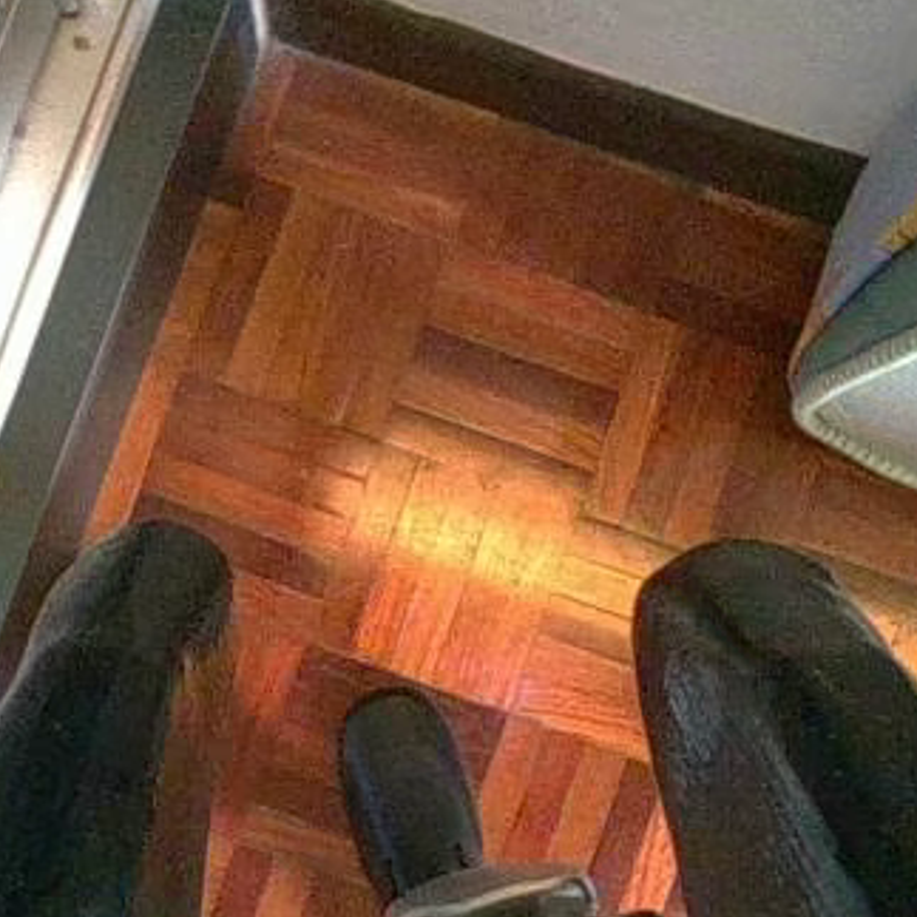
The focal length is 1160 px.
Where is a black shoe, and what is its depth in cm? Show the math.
Pixel: (413, 810)
Opposite edges: (348, 809), (460, 768)
Size in pixels = √((460 - 348)² + (809 - 768)²) = 119 px
Actual size ≈ 6.5 cm
Distance = focal length × actual size / size in pixels = 1160 × 6.5 / 119 = 63.4 cm
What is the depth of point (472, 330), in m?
0.691
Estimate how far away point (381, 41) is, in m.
0.680
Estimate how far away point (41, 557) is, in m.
0.615
